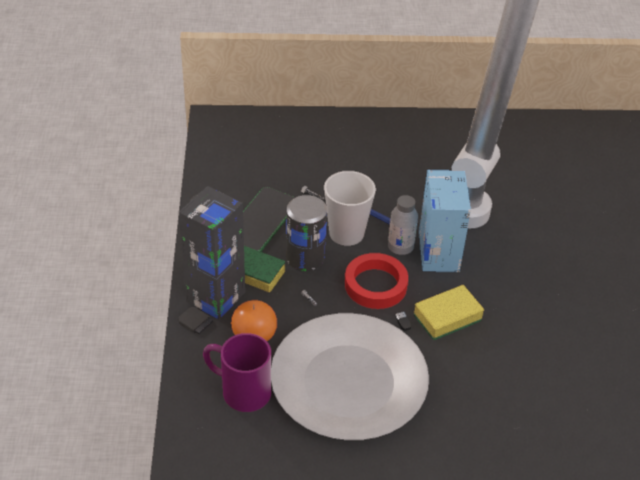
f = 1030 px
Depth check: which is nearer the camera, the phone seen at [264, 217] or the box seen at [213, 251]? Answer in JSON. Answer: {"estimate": "box"}
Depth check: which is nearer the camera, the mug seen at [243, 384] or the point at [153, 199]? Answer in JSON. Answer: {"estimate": "mug seen at [243, 384]"}
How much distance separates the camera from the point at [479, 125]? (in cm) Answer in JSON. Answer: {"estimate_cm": 170}
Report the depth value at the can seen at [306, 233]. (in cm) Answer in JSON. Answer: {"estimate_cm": 168}
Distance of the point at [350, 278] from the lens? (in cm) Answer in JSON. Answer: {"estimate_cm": 171}
